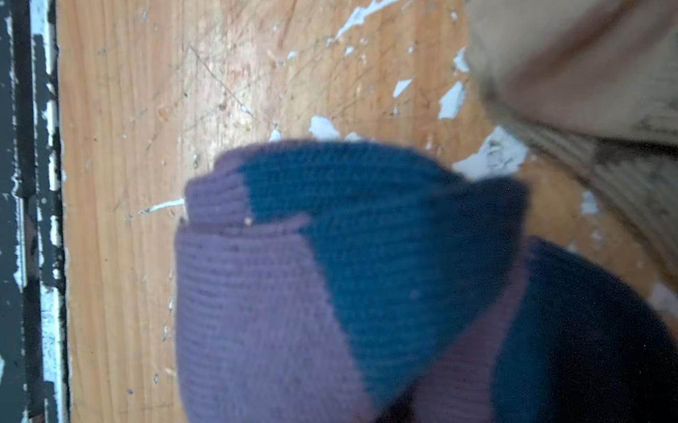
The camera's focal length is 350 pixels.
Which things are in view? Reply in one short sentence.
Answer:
There is a folded two-coloured knit item, a beige-brown knit item, a wooden surface and a dark strip along the left.
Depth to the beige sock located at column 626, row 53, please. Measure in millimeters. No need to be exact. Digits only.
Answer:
89
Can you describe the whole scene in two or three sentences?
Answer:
A folded, ribbed knit item in purple and teal, which looks like a sock, lies on a scratched wooden surface with flecks of white paint. A beige-brown knit item is at the top right, and a dark strip with chipped white paint runs down the left edge. The picture is slightly blurry.
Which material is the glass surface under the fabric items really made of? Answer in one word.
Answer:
Wood
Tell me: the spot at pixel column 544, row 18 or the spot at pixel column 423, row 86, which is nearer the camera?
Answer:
spot at pixel column 544, row 18
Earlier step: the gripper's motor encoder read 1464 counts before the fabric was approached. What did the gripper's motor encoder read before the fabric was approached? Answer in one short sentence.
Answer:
The encoder read 1464 counts.
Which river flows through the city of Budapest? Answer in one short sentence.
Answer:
The Danube flows through Budapest.
